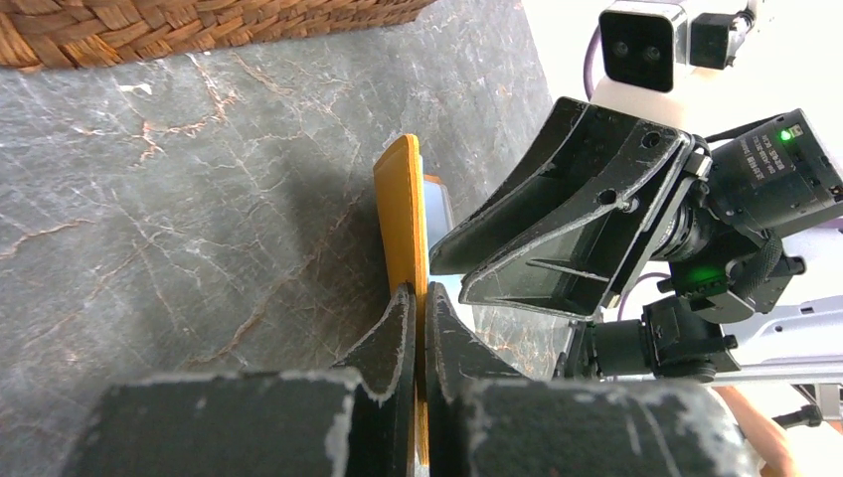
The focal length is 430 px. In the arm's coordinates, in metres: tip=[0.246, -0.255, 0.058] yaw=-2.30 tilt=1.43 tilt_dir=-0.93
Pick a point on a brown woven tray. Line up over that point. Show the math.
Brown woven tray: pixel (60, 34)
Spot straight below the gripper: (318, 317)
Offset right in the image ≈ -0.108 m
Offset up in the image ≈ 0.043 m
Image right, in the arm's axes = (cos(yaw), sin(yaw)) = (cos(-2.30), sin(-2.30)) = (-0.666, -0.746)
Image up, in the arm's axes = (-sin(yaw), cos(yaw)) = (0.746, -0.666)
Move = offset right · image right + offset up · image up = -0.108 · (-0.666, -0.746) + 0.043 · (0.746, -0.666) = (0.104, 0.052) m
Goal = tip + move = (0.246, -0.255) + (0.104, 0.052) = (0.350, -0.203) m
Length of the move = √(0.104² + 0.052²) = 0.116 m
Lined up to begin with (within 0.02 m)? 0.116 ≥ 0.02, so no
